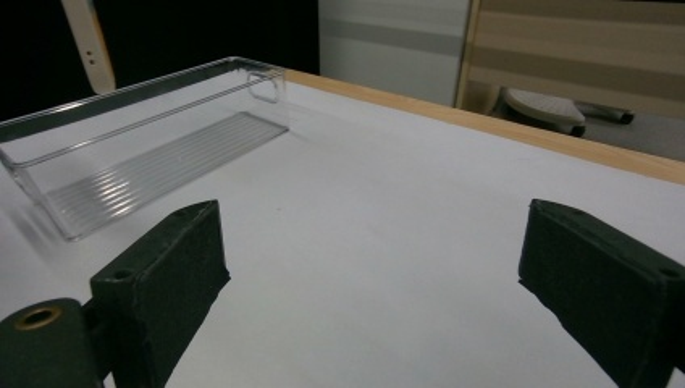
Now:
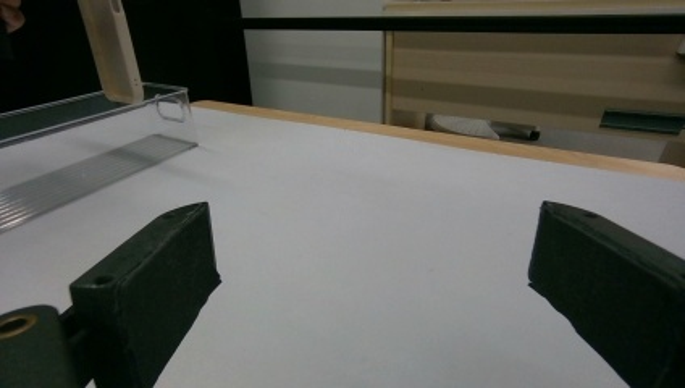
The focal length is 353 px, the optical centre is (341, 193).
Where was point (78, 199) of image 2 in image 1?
[179, 186]
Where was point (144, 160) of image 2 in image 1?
[241, 146]
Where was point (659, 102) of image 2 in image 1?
out of view
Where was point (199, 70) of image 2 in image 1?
[271, 27]
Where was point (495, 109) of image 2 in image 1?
[590, 89]
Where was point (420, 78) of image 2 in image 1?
[506, 48]
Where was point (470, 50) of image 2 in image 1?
[573, 19]
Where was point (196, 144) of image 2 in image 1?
[287, 129]
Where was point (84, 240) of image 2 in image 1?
hidden
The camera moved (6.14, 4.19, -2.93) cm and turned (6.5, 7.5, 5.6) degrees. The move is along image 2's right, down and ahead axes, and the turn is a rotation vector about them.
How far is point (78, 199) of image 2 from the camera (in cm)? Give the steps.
Same point in image 1: (179, 186)
Lens distortion: small
With the camera's turn undone = (179, 186) rotated by (-6.5, -7.5, -5.6) degrees = (120, 247)
Disparity in y = 247 - 199 = 48 px
Pixels from centre = 247 - 193 = 54 px
Depth = (focal length · move down - pixels from centre · move ahead) / disparity = (353 · 4.19 - 54 · (-2.93)) / 48 = (1479.07 - (-158.22)) / 48 = 1637.29 / 48 = 34.1 cm
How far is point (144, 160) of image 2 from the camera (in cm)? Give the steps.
Same point in image 1: (241, 146)
Lens distortion: small
With the camera's turn undone = (241, 146) rotated by (-6.5, -7.5, -5.6) degrees = (187, 198)
Disparity in x = 187 - 144 = 43 px
Pixels from centre = 187 - 341 = -154 px
Depth = (focal length · move right - pixels from centre · move ahead) / disparity = (353 · 6.14 - (-154) · (-2.93)) / 43 = (2167.42 - 451.22) / 43 = 1716.2 / 43 = 39.9 cm
